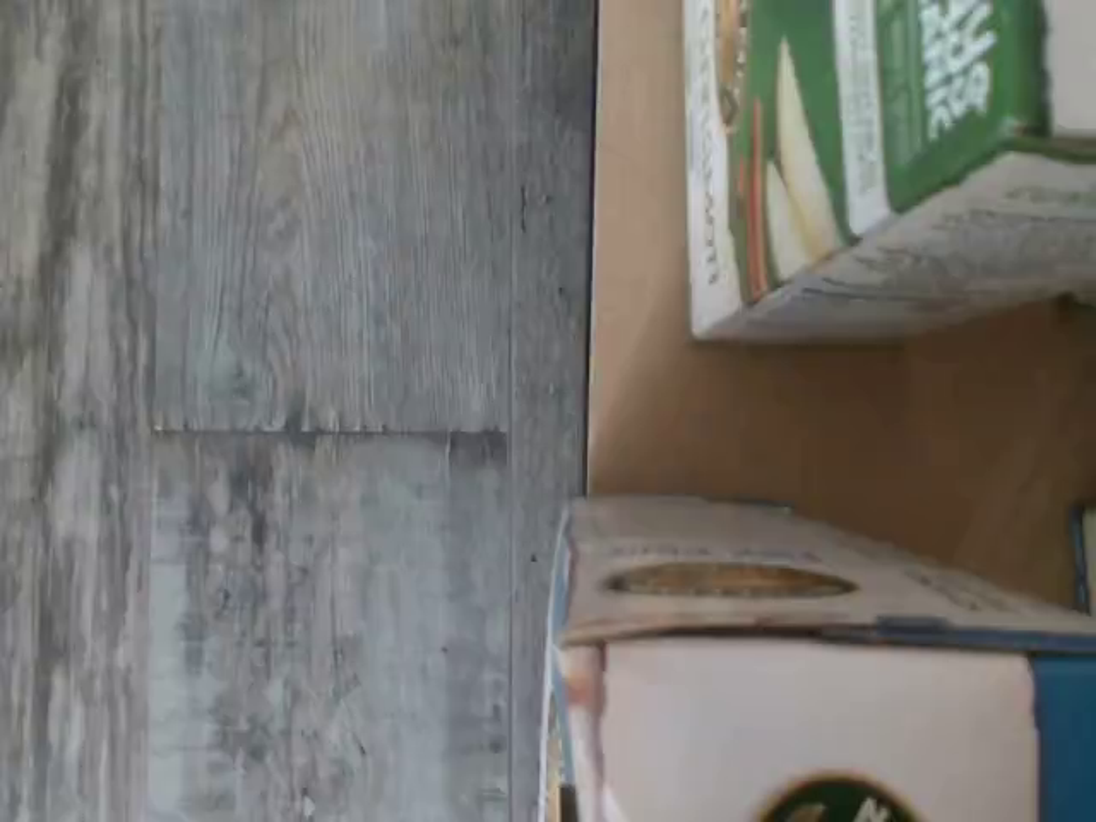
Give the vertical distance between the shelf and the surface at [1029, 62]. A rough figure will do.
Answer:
~202 mm.
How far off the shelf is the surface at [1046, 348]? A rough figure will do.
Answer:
~0 mm.
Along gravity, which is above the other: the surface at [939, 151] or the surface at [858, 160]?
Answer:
The surface at [939, 151].
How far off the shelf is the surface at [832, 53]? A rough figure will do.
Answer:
~152 mm.
